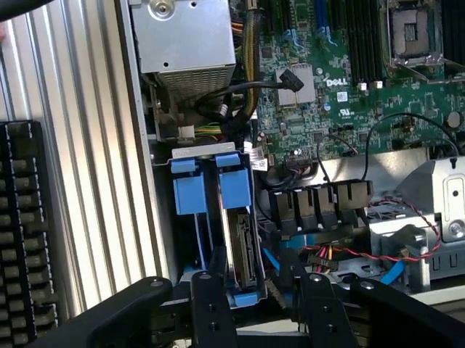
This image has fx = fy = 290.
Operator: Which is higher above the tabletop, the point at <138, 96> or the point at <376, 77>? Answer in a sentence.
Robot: It's the point at <138, 96>.
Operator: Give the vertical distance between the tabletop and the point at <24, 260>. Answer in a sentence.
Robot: Its height is 1.6 inches.
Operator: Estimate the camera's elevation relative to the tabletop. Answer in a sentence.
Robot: It's 14.4 inches up.
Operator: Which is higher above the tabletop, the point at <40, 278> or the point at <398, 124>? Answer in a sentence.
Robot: It's the point at <40, 278>.
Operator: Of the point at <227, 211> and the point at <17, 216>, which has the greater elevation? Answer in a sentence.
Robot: The point at <227, 211> is higher.
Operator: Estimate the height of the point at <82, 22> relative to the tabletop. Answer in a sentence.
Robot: It's 0.0 inches up.
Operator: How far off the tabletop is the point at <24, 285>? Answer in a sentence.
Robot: It's 1.7 inches up.
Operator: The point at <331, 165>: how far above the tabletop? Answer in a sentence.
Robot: It's 0.0 inches up.
